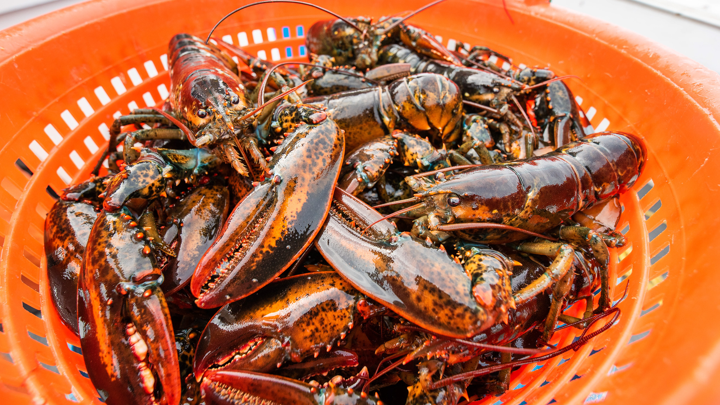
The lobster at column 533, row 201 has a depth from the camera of 11in.
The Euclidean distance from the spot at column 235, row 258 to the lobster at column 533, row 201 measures 7in.
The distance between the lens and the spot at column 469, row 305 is 8in.
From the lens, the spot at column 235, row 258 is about 9in away.
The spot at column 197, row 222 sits 11in from the camera.
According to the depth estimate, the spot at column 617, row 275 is 12in from the camera.
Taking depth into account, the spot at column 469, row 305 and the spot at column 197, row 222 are 7in apart.
